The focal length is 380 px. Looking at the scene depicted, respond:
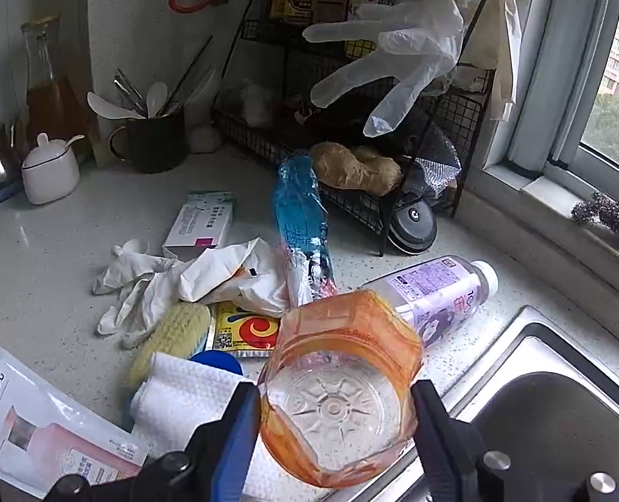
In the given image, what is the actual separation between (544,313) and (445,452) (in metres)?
0.318

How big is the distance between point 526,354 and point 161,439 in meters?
0.298

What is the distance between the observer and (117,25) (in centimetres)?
39.9

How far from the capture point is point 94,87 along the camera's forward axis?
432 mm

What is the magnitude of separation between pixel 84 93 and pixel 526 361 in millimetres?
659

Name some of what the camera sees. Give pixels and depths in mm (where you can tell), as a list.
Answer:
- black wire rack (475,82)
- draped clear glove (394,56)
- wet steel sink (556,432): 212 mm
- crumpled orange plastic bottle (342,390): 100 mm

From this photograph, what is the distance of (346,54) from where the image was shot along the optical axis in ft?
1.329

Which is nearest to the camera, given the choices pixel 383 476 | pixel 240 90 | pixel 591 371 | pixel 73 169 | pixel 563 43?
pixel 383 476

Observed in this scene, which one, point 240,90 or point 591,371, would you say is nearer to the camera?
point 591,371

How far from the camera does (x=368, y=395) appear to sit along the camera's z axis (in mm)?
99

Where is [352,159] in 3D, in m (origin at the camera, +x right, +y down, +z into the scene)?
(0.041, -0.089, 0.348)

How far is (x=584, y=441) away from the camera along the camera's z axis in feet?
0.662

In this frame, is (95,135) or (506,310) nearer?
(506,310)

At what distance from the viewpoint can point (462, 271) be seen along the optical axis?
0.834 feet

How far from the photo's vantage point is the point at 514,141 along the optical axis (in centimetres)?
41.6

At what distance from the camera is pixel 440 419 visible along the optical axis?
84mm

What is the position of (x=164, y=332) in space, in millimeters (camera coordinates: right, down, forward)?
(-102, 55, 239)

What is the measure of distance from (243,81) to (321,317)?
1.780 ft
